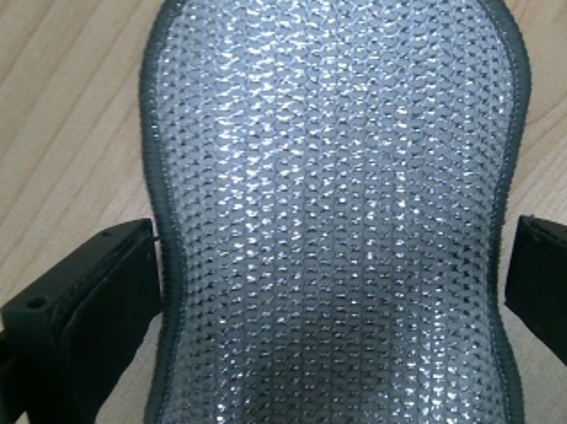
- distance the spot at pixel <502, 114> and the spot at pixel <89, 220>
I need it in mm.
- Approximately 108 millimeters
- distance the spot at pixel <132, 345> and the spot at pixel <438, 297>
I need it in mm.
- Approximately 63 millimeters
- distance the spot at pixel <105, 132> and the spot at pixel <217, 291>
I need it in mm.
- Approximately 61 millimeters
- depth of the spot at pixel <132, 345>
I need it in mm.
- Approximately 77 millimeters
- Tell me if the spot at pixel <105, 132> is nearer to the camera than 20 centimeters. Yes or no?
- Yes
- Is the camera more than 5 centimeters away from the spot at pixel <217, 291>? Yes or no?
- Yes
